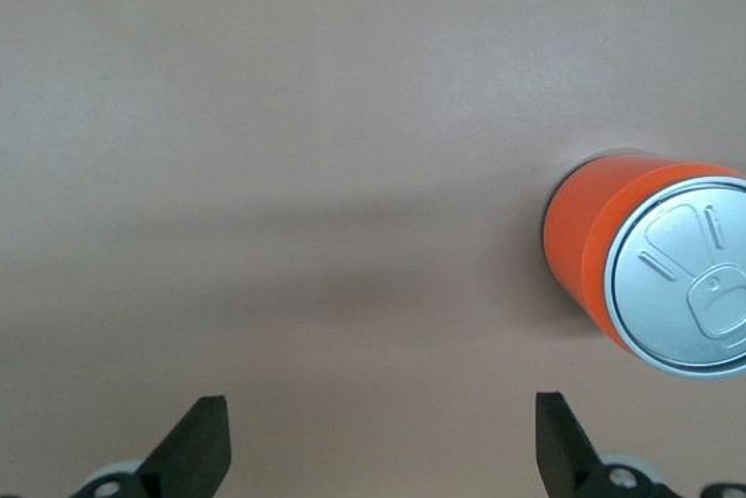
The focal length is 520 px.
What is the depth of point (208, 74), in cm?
61.0
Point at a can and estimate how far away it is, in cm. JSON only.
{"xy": [685, 257], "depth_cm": 41.6}
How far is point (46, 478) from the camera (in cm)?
69.9
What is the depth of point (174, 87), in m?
0.61
